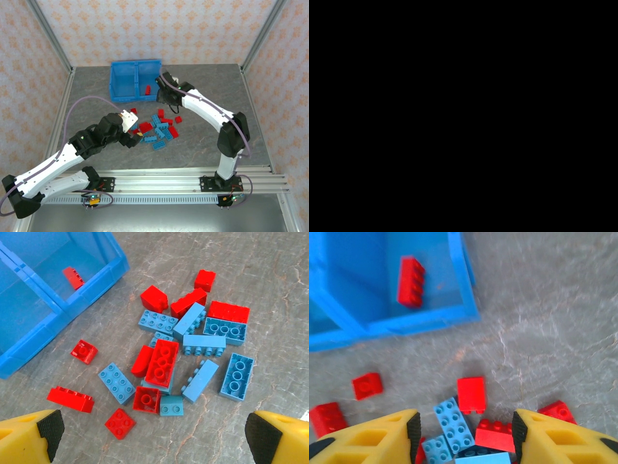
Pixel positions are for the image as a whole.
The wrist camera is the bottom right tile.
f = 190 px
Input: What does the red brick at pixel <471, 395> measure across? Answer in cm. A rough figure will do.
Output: Approximately 3 cm.
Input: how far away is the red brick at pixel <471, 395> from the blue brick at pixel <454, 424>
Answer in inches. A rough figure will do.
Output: The distance is about 2 in.
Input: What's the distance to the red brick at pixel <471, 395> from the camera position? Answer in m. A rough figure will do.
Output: Looks like 0.23 m.
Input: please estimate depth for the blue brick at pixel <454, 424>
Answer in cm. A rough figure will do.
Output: Maybe 24 cm.
